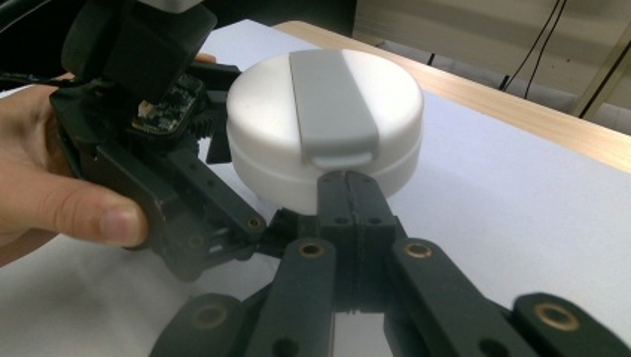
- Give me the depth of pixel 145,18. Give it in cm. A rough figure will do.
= 10
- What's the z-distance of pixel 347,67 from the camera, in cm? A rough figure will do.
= 13
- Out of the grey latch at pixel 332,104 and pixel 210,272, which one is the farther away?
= pixel 210,272
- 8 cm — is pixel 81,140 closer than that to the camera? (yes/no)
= no
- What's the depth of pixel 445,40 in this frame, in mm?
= 1357
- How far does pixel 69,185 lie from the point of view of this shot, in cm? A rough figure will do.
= 11
